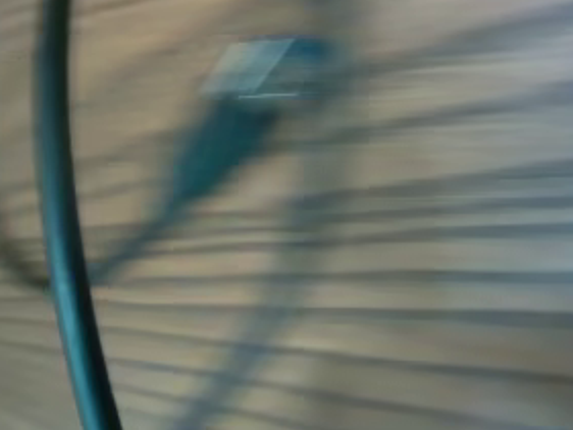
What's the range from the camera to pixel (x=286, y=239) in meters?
Depth: 0.131 m.

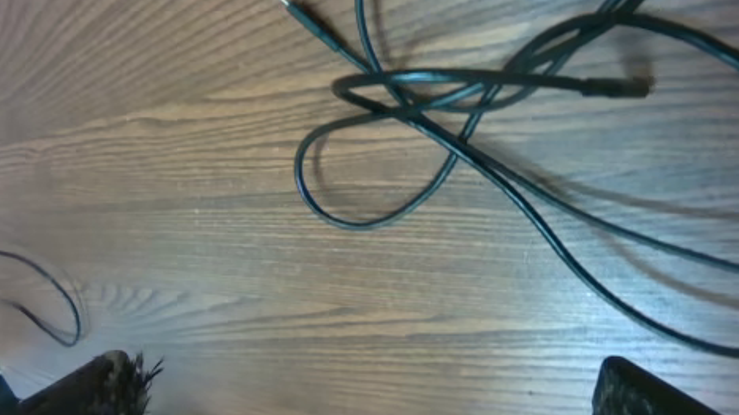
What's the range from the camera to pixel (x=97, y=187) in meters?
Depth: 0.465 m.

